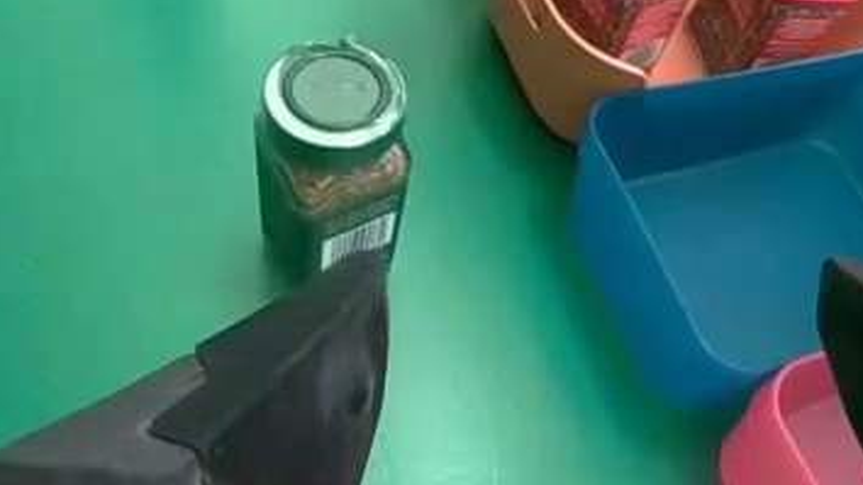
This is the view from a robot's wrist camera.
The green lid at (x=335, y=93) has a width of four centimetres.
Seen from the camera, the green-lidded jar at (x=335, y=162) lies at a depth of twenty-four centimetres.
